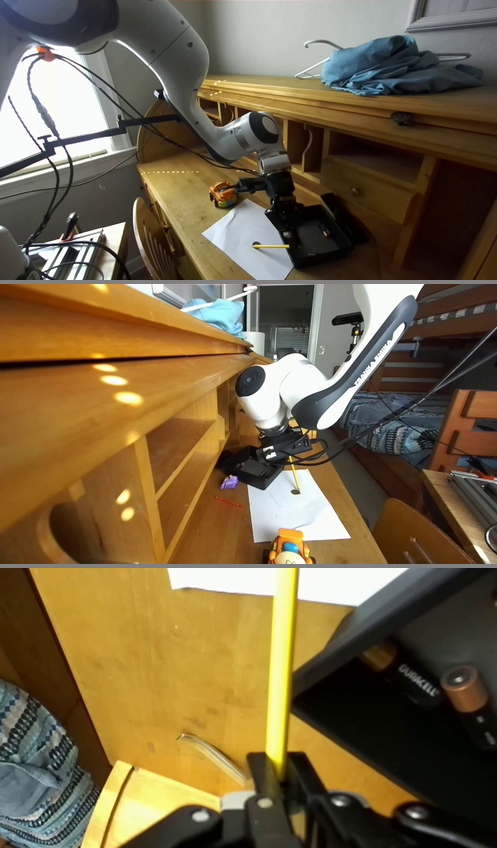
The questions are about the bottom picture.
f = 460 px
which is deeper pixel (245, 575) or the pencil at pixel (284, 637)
pixel (245, 575)

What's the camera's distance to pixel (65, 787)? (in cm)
193.0 centimetres

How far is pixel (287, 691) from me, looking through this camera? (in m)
0.154 metres

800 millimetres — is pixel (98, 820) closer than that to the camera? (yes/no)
yes

